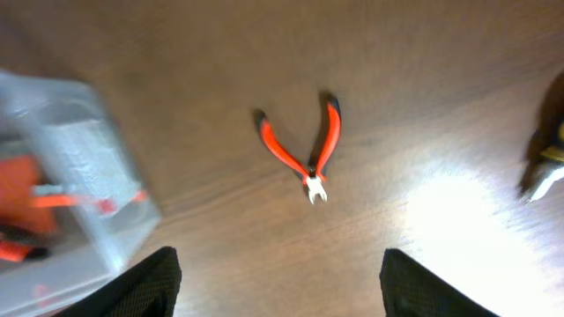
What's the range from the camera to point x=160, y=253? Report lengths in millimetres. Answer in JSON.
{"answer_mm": 85}
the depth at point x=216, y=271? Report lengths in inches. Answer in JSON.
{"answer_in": 13.3}
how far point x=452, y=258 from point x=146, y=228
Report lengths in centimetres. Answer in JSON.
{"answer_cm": 32.8}
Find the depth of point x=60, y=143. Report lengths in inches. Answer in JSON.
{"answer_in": 8.1}
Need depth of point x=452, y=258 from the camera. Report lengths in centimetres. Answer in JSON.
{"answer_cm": 31.6}
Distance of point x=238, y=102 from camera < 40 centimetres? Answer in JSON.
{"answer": true}
